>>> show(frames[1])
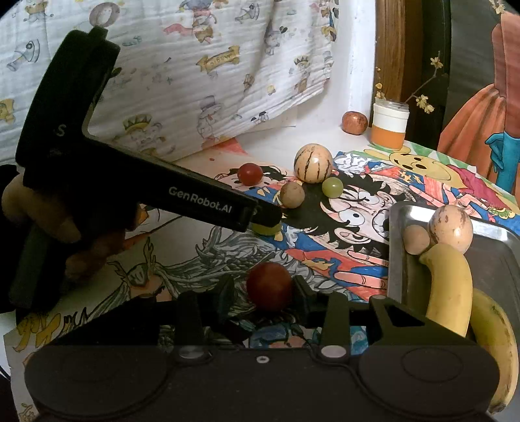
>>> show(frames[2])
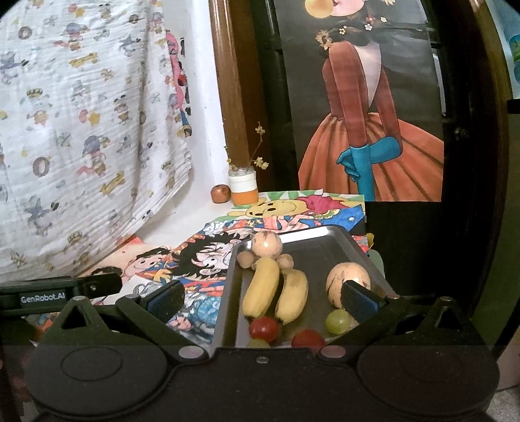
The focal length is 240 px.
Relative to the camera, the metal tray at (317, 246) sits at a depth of 41.5cm.
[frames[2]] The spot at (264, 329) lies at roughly 22.3cm from the camera.
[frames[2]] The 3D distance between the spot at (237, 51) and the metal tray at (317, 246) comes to 69.9cm.
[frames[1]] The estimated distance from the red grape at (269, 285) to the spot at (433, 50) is 84.7cm.
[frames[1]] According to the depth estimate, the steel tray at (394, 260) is 17.8cm from the camera.
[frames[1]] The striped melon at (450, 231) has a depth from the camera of 16.6cm.
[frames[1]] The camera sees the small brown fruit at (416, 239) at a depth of 19.0cm.
